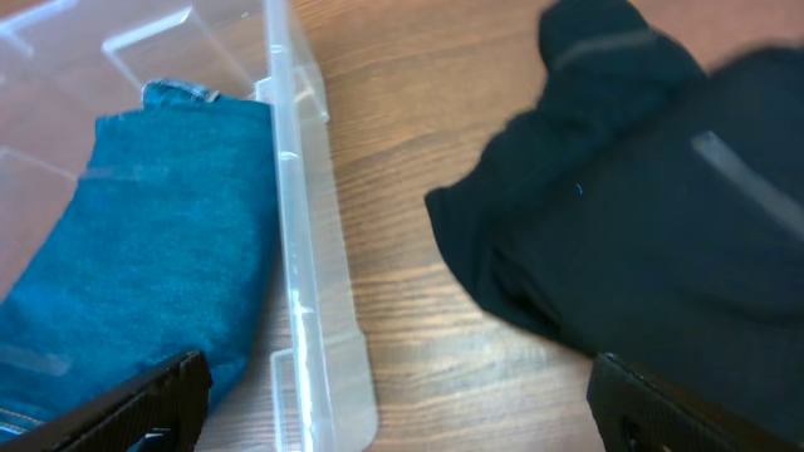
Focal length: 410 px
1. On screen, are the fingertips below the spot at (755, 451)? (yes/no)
No
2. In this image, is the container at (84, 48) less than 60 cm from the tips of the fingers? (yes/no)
Yes
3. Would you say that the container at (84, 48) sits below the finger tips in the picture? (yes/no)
No
